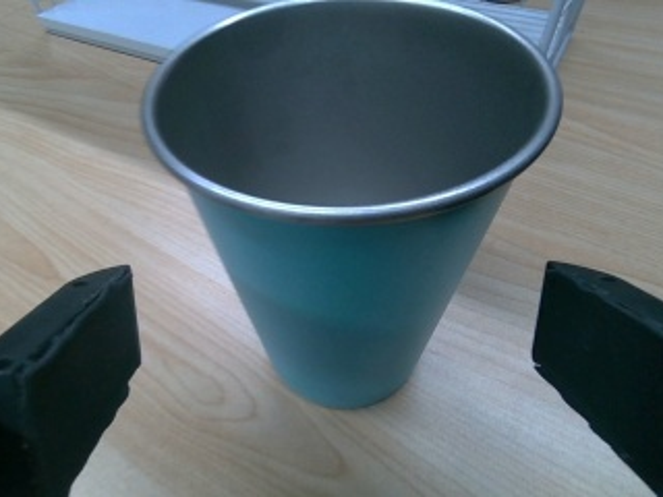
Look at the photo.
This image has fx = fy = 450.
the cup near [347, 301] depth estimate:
102 millimetres
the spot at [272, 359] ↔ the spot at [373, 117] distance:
90 millimetres
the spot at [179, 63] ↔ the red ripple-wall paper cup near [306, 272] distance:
not found
